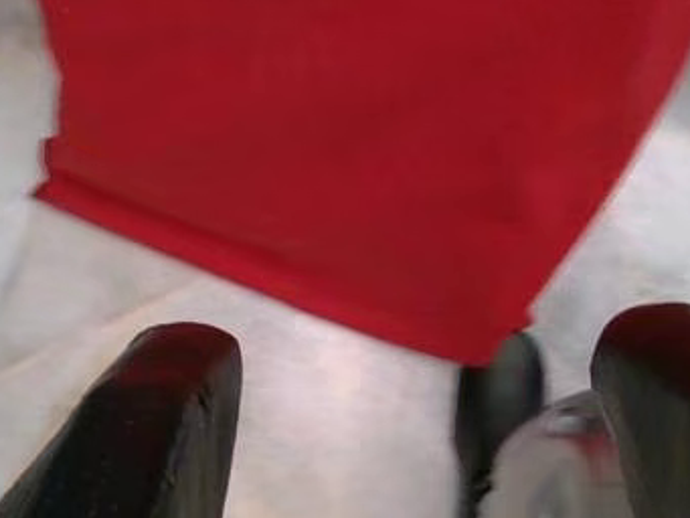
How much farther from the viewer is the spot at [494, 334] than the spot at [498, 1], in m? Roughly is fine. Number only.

0.21

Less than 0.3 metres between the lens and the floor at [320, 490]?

nope

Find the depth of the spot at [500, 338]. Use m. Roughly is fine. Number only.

0.56

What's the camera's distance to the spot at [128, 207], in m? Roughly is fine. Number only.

0.61

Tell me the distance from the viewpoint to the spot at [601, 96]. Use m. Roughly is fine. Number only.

0.37

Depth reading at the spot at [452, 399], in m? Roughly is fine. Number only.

0.62

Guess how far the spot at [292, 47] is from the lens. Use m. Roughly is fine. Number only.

0.40

